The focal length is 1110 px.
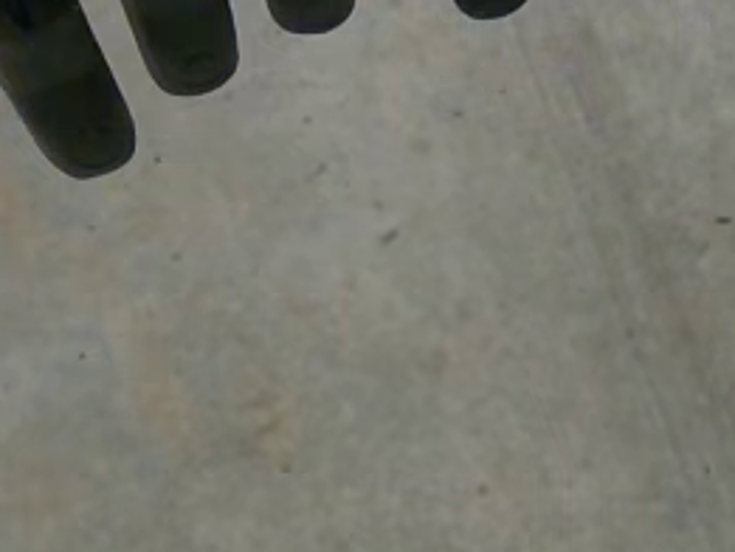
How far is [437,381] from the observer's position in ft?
2.302

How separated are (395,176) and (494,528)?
232mm

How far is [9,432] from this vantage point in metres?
0.697

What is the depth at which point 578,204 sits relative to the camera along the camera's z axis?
72.1cm

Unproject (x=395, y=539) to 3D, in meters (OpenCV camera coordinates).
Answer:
(0.017, 0.165, 0.685)

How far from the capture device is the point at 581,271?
71.3 centimetres

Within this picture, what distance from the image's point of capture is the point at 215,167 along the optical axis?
2.374ft

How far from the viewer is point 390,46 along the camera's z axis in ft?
2.418

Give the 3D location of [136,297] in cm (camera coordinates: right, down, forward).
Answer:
(-13.9, 1.5, 71.0)

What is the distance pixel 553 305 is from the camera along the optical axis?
0.710 meters

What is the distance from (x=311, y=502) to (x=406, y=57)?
289mm

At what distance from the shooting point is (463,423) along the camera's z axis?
27.43 inches

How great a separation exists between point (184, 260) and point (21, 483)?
0.167 m

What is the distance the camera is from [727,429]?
696mm

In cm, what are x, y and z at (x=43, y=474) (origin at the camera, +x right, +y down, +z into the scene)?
(-19.4, 12.2, 69.3)

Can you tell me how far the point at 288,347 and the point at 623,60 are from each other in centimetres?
28.8

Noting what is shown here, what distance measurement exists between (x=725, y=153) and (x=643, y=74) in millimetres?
75

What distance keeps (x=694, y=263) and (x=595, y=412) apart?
4.69 inches
